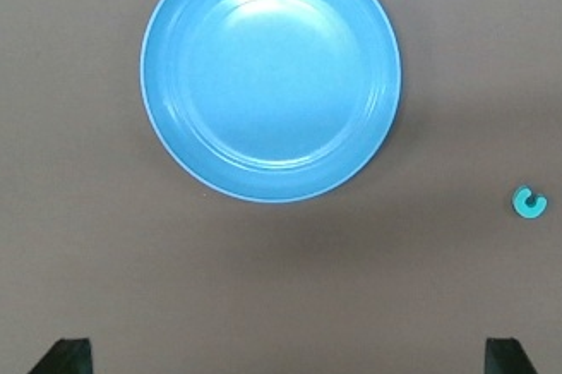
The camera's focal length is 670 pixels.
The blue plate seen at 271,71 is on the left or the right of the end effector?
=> left
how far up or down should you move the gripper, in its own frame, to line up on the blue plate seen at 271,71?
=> up: 55 mm
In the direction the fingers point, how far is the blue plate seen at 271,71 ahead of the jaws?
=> 359 mm
